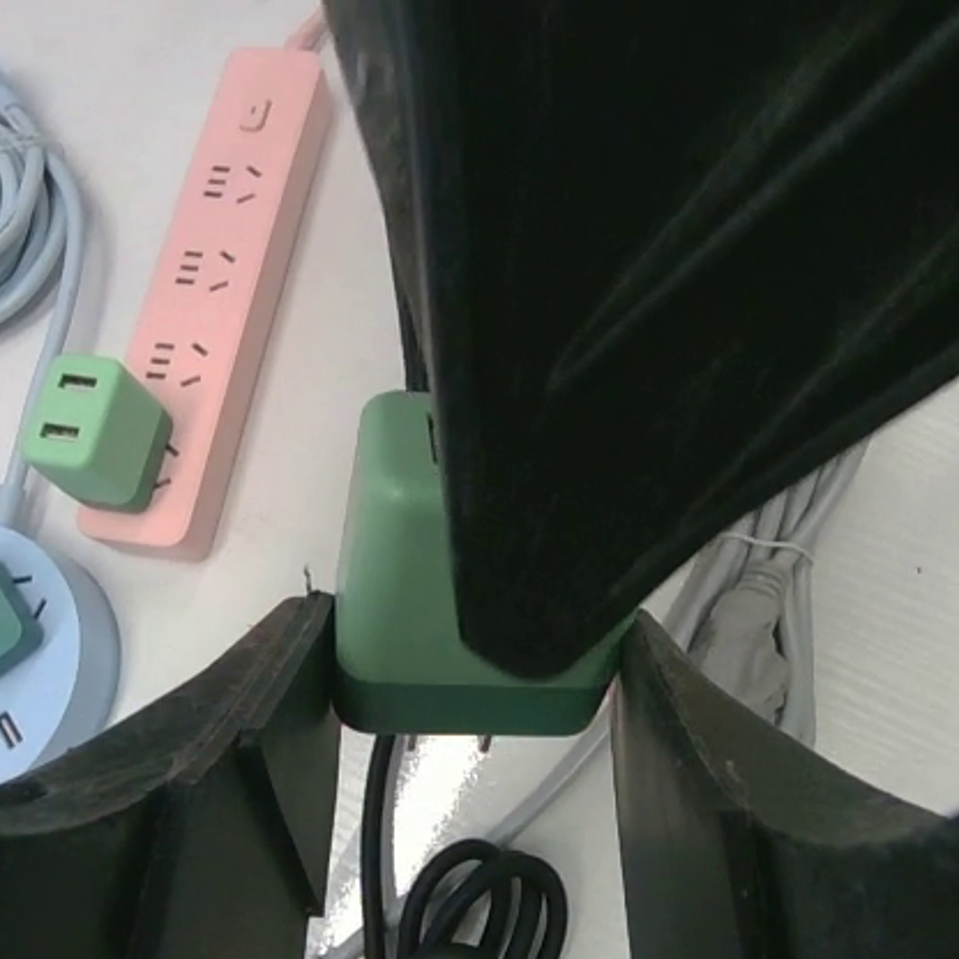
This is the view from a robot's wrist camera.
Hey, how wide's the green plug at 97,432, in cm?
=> 4.5 cm.
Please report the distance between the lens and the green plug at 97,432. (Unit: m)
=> 0.287 m.
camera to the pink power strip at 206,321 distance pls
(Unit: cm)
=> 34.8 cm.
